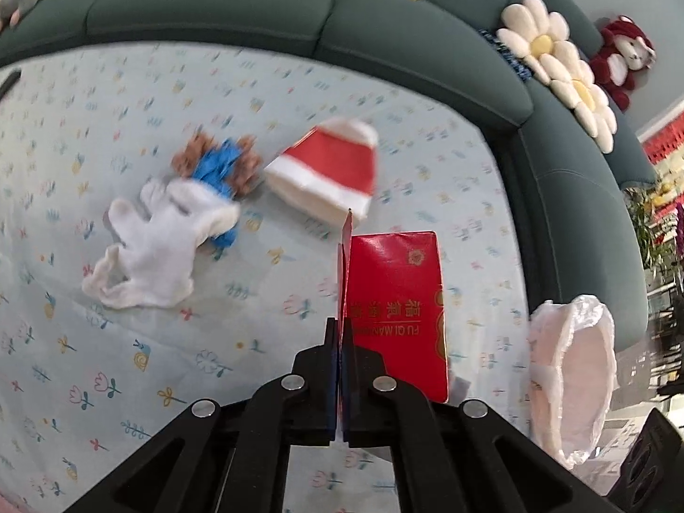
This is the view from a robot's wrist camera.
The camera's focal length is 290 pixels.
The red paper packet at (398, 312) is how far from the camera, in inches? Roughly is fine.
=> About 5 in
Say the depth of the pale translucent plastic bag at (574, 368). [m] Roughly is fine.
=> About 0.36 m
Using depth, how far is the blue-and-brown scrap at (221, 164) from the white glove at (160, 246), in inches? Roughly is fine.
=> About 3 in
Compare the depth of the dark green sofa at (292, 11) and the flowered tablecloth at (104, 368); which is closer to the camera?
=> The flowered tablecloth
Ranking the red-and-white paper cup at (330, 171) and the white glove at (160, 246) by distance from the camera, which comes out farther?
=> The red-and-white paper cup
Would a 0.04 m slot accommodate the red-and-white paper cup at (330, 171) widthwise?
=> No
